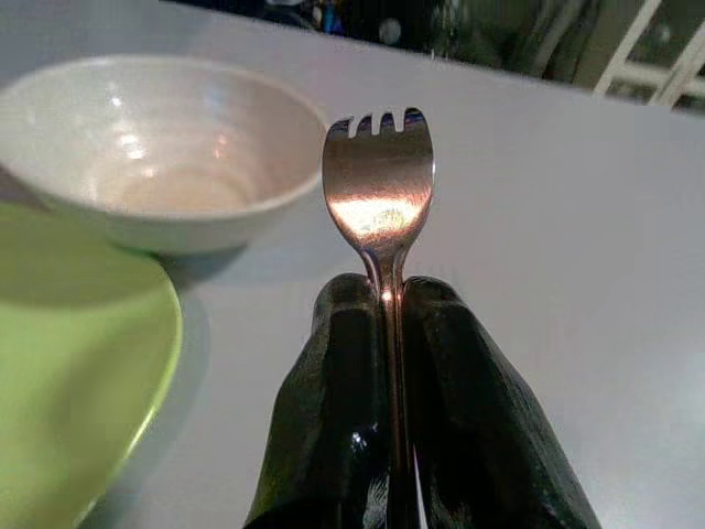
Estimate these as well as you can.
Which is the more distant of pixel (140, 90) and the shiny metal fork @ (380, 187)? Answer in a sentence.
Answer:
Between pixel (140, 90) and the shiny metal fork @ (380, 187), the greater distance from the camera belongs to pixel (140, 90).
Which is the more distant of pixel (365, 322) and pixel (216, 266)? Answer in a sentence.
Answer:
Between pixel (365, 322) and pixel (216, 266), the greater distance from the camera belongs to pixel (216, 266).
Which is the more distant of pixel (369, 314) and pixel (210, 197)? Answer in a sentence.
Answer:
Between pixel (369, 314) and pixel (210, 197), the greater distance from the camera belongs to pixel (210, 197).
Find the depth of pixel (581, 346). Answer in a sentence.
Answer:
Relative to the camera, pixel (581, 346) sits at a depth of 23.4 centimeters.
If I'm looking through this camera, how far away is pixel (226, 185)? Tell me briefly.
Answer:
The image puts pixel (226, 185) at a depth of 25.8 centimeters.
